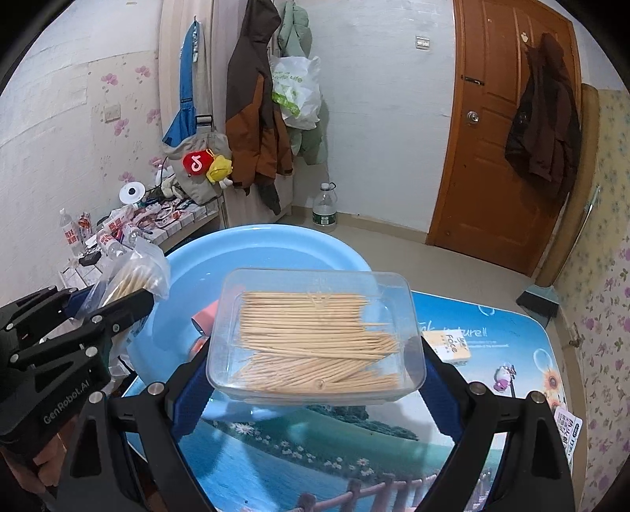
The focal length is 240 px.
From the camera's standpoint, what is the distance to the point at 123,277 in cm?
13.6

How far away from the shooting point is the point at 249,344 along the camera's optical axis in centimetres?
9.5

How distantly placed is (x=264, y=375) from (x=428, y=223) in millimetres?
1613

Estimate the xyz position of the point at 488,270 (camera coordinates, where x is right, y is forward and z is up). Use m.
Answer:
(1.151, 1.314, -0.002)

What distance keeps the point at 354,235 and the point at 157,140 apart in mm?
1358

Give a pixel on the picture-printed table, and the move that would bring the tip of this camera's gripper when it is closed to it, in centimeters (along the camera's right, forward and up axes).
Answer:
[354, 453], offset (3.6, 4.8, -13.7)

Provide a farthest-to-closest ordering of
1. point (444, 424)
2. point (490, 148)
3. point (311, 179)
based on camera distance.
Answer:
point (311, 179) > point (490, 148) > point (444, 424)

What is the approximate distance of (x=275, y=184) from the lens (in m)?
1.306

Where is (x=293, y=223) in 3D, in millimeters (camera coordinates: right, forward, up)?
(-160, 1696, 335)

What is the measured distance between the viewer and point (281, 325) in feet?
0.335

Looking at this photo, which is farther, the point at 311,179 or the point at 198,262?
the point at 311,179

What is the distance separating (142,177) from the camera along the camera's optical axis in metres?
0.948

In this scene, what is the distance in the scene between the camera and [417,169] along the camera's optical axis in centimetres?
128.9

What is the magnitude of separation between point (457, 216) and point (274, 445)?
1.568 metres

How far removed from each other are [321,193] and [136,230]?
44.77 inches

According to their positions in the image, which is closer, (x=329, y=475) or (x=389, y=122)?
(x=329, y=475)

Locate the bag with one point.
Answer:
(134,276)

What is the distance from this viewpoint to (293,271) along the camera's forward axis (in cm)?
11.7

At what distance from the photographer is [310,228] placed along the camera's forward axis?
163.3 cm
